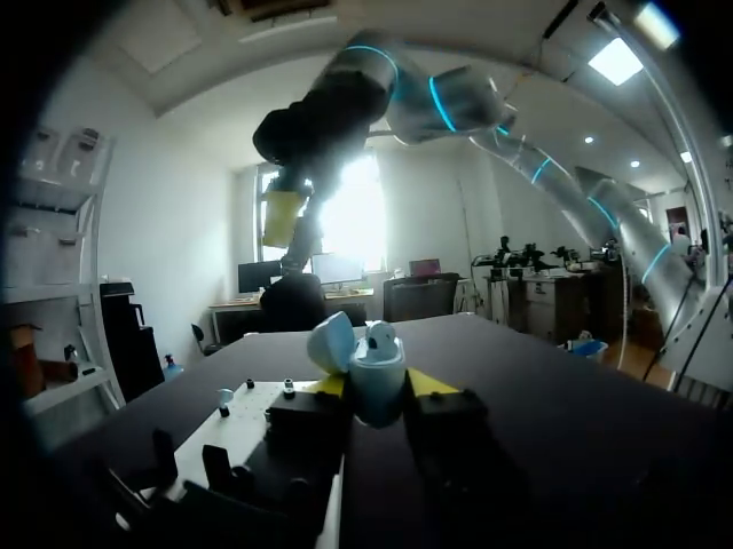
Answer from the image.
* **the spot at pixel (439, 180) z distance from camera:** 281 centimetres
* **the open case seen at (373, 356) camera distance:** 11 centimetres
* **the spot at pixel (234, 288) depth value:** 253 centimetres
* **larger camera distance the spot at pixel (459, 386) or the spot at pixel (247, 223):** the spot at pixel (247, 223)
* **camera depth of the spot at pixel (190, 267):** 180 centimetres
